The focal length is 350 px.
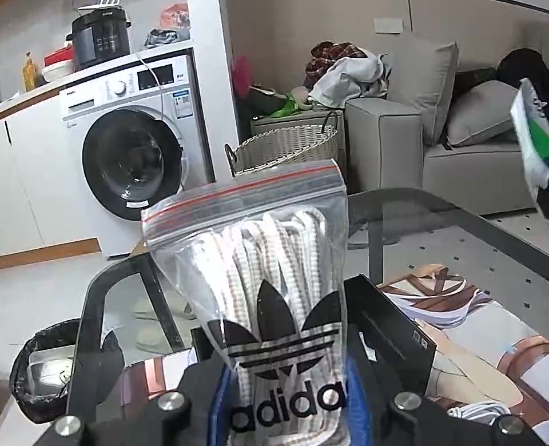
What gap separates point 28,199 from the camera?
4.942 ft

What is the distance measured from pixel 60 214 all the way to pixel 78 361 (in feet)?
4.820

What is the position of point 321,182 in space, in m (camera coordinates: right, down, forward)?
(0.018, -0.016, 0.132)

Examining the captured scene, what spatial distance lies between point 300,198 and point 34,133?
1.757m

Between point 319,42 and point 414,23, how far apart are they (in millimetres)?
597

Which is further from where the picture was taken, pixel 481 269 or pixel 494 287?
pixel 481 269

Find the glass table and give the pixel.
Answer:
[492, 235]

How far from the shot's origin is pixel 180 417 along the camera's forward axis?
0.230 ft

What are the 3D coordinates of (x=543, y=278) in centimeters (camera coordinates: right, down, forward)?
(38.8, 7.4, 39.4)

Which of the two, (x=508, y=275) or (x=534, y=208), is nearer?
(x=508, y=275)

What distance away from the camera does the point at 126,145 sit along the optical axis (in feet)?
4.546

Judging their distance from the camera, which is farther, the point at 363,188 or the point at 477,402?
the point at 363,188

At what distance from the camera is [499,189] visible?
4.324 ft

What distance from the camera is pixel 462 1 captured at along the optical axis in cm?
163.2

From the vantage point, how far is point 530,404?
224mm

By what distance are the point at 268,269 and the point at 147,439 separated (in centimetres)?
6.4

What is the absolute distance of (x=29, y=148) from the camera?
139.9 centimetres

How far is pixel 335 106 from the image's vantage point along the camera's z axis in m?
1.593
